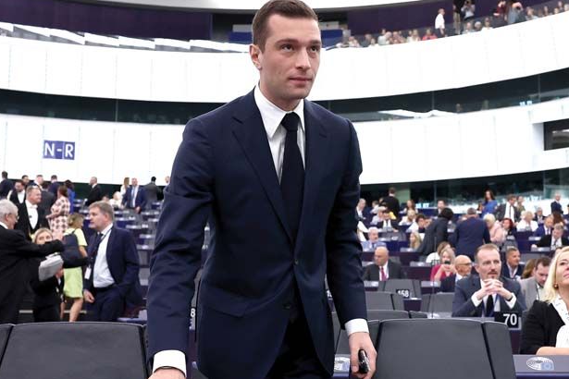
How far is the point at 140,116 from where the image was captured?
25.2 meters

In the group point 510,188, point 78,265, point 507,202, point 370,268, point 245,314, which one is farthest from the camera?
point 510,188

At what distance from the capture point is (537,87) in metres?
21.1

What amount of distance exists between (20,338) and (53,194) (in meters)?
14.2

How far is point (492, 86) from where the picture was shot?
22071mm

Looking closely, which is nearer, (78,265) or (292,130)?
(292,130)

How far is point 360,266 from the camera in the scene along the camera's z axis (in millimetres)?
2186

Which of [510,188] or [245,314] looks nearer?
[245,314]

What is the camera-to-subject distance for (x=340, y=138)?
212 centimetres

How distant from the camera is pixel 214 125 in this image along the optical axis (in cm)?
202

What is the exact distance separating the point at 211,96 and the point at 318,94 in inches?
130

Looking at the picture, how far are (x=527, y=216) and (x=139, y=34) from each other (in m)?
17.1

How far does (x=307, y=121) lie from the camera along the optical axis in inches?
82.3

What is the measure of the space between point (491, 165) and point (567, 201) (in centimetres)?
278

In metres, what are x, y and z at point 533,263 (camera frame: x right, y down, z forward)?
(2.05, 0.62, 6.78)

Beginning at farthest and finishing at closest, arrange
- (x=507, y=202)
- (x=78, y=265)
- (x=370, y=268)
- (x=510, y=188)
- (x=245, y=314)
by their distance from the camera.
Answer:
(x=510, y=188) > (x=507, y=202) > (x=370, y=268) > (x=78, y=265) > (x=245, y=314)

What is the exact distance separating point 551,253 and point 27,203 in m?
7.01

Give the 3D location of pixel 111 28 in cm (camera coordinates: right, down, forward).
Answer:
(-568, -532, 2798)

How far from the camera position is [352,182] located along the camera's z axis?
7.04 ft

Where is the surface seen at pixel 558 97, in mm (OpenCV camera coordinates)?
(6858, -2308, 20525)

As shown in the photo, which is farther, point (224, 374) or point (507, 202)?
point (507, 202)

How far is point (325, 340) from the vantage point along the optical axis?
2029mm

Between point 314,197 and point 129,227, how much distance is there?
41.5 feet
